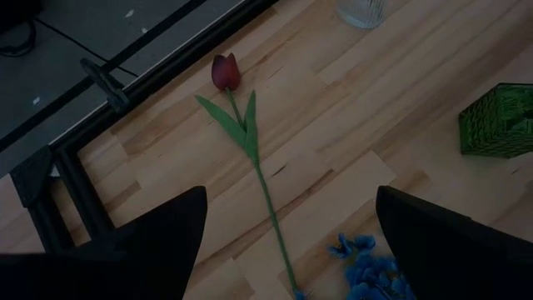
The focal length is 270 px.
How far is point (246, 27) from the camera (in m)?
0.39
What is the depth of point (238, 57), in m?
0.38
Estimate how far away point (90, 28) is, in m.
1.59
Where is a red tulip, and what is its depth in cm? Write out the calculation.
Pixel: (225, 72)
Opposite edges: (224, 55), (226, 89)
Apparent size = sqrt((226 - 224)^2 + (89 - 55)^2) = 34 px
Actual size ≈ 4.3 cm
Depth = focal length * actual size / apparent size = 270 * 4.3 / 34 = 34.1 cm
